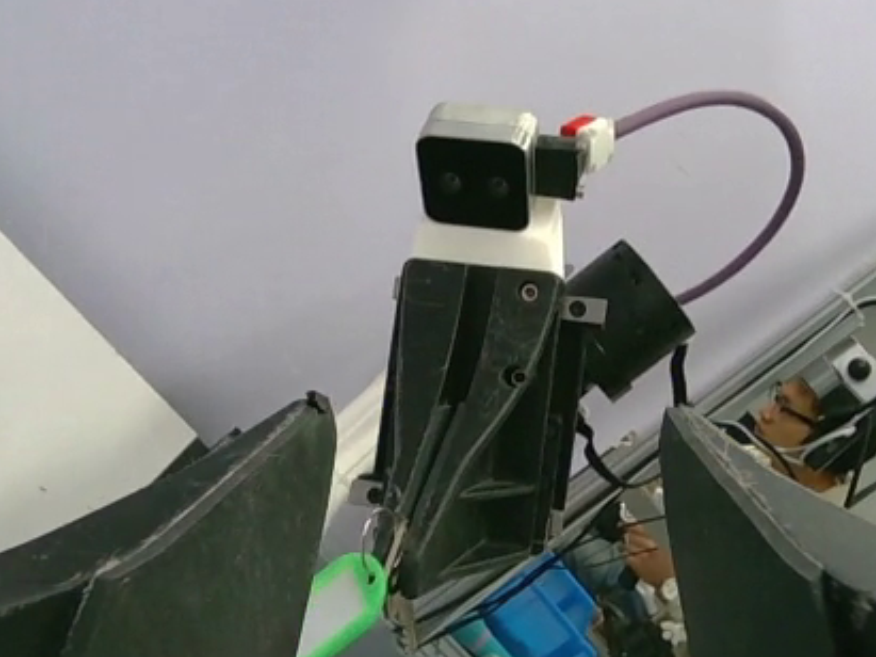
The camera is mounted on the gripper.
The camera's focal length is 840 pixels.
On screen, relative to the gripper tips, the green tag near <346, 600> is lower.
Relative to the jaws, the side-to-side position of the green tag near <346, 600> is 4.0 centimeters left.
